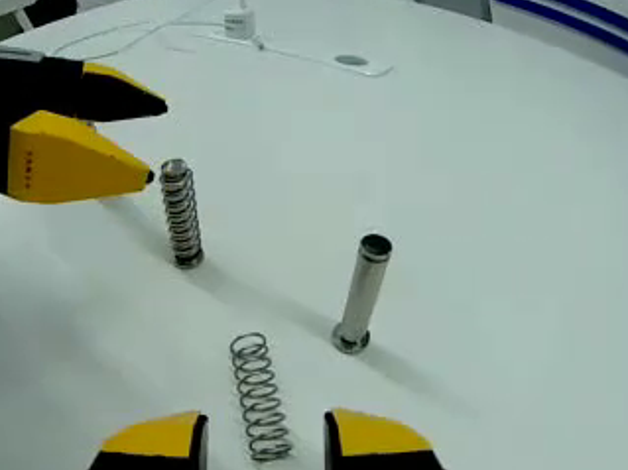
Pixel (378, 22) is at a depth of 66.4 cm.
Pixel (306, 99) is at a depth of 37.2 cm.
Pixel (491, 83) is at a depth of 46.7 cm.
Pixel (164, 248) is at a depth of 21.2 cm.
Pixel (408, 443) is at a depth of 8.6 cm.
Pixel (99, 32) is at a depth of 57.2 cm.
